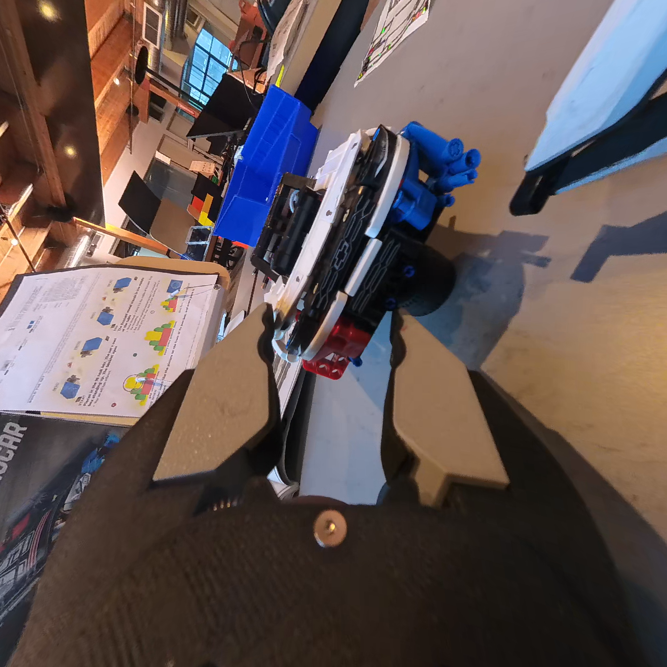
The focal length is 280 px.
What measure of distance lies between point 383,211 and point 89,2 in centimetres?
707.2

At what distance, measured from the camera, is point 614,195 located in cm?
11.5

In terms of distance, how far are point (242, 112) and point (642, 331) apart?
1.094 meters

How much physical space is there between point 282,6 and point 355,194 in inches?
36.26

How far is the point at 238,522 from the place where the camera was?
0.051 meters

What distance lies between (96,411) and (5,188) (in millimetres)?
6463

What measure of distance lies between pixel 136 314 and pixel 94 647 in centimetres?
58.7

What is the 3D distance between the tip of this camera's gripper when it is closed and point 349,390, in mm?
96

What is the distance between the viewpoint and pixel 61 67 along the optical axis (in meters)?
3.397

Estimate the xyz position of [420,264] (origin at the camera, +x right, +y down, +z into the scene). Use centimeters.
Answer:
(4.9, -3.9, 15.9)

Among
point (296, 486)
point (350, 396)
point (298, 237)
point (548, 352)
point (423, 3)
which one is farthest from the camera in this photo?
point (423, 3)

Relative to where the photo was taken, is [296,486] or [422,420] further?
[296,486]

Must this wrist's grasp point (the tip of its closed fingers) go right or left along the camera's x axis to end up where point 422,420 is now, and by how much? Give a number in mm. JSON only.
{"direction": "right", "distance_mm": 24}

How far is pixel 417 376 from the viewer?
89mm

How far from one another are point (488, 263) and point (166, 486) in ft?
0.557

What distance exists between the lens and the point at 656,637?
78 mm

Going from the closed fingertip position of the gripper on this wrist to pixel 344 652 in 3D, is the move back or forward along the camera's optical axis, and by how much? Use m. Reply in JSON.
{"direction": "back", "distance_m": 0.115}

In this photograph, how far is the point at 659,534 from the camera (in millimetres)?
82

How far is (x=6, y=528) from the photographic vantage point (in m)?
0.277

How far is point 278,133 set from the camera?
584mm

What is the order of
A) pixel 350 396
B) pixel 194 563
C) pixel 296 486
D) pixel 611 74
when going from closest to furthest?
pixel 194 563 < pixel 611 74 < pixel 350 396 < pixel 296 486

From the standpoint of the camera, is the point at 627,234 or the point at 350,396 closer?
the point at 627,234

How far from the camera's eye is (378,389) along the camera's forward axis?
0.647 feet

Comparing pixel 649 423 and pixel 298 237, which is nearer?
pixel 649 423

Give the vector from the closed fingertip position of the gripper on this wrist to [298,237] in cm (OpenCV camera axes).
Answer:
(-1.8, -3.5, -0.7)

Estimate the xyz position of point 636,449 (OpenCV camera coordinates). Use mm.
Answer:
(98, 37, 90)

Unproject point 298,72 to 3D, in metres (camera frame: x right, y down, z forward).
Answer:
(-0.068, -0.505, 0.540)
